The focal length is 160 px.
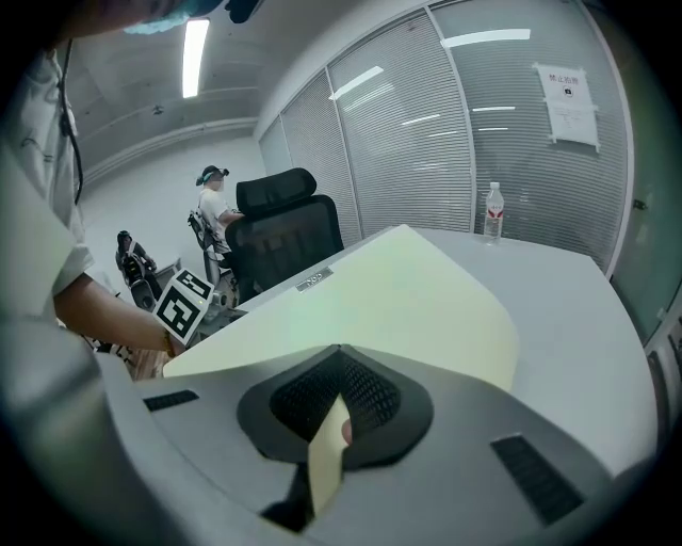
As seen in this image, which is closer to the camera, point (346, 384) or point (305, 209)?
point (346, 384)

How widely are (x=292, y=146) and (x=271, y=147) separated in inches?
29.82

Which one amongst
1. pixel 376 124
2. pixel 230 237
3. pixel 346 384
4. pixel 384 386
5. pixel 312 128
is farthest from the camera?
pixel 312 128

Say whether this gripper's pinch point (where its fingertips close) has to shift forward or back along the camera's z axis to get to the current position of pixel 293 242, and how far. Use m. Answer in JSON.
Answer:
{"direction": "forward", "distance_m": 0.575}

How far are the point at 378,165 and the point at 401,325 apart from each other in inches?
58.97

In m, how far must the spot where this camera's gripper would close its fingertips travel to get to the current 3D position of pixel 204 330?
0.193

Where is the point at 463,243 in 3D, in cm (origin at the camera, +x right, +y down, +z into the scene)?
(46.5, -10.2, 53.5)

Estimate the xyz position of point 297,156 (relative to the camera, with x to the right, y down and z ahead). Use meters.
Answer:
(-0.610, -1.567, 1.918)

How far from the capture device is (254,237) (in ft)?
1.912

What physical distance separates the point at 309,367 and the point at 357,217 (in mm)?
1758

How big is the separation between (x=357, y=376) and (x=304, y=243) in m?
0.677

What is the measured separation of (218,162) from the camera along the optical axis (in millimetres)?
2315

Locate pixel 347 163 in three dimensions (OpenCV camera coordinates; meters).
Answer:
(0.057, -1.068, 1.453)

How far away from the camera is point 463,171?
814 mm

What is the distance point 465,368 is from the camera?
0.335 ft

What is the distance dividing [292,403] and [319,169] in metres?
2.150

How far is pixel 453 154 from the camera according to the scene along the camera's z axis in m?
0.802

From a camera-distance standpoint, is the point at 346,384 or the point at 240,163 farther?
the point at 240,163

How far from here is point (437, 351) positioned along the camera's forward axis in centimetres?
11.2

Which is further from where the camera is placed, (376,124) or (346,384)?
(376,124)

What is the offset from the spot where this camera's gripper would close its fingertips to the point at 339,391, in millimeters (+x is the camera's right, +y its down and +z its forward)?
(5, 31, -10)

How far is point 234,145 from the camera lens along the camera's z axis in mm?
2377

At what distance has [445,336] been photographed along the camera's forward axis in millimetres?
117

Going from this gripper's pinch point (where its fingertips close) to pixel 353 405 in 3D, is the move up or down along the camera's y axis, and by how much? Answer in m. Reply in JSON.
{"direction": "down", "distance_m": 0.034}

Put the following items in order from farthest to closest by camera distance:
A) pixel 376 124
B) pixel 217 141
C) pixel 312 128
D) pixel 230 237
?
1. pixel 217 141
2. pixel 312 128
3. pixel 376 124
4. pixel 230 237

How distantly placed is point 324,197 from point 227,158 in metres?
3.243

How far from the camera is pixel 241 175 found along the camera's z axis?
2.594m
